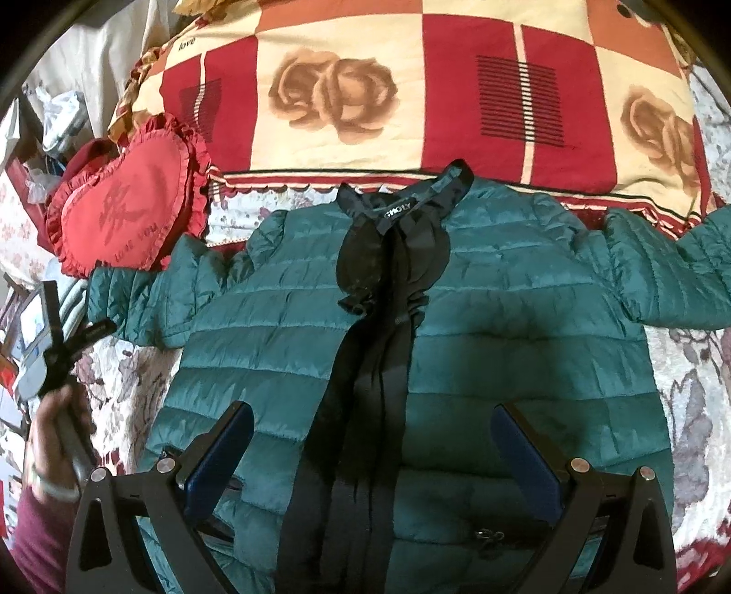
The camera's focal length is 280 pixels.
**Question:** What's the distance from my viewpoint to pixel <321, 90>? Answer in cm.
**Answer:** 30.5 centimetres.

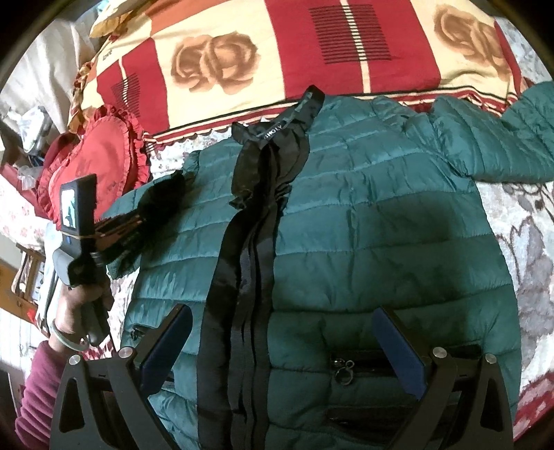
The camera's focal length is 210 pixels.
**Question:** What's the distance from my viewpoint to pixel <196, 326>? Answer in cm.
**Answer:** 18.2 centimetres.

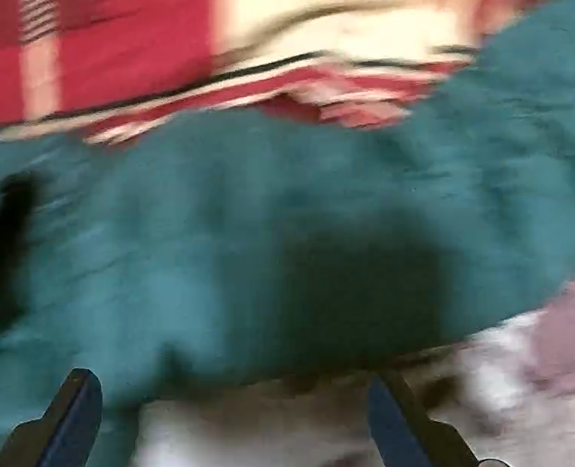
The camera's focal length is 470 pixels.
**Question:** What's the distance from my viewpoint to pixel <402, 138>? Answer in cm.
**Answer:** 27.0 centimetres.

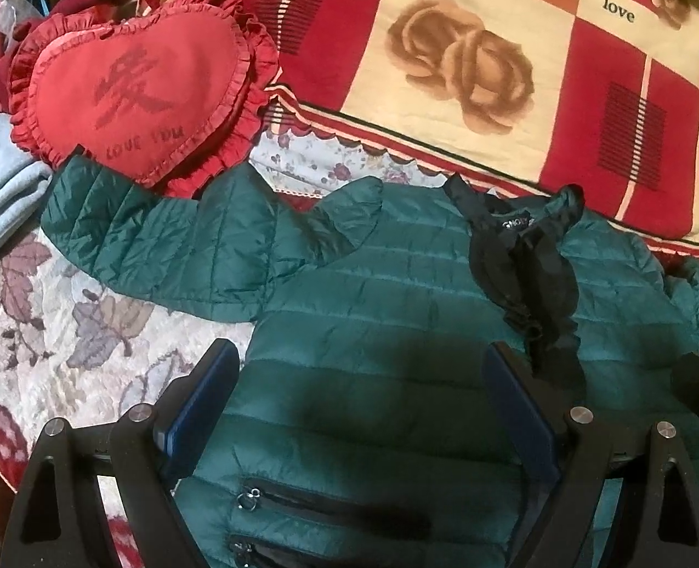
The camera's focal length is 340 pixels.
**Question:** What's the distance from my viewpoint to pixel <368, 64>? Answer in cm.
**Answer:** 37.4 centimetres.

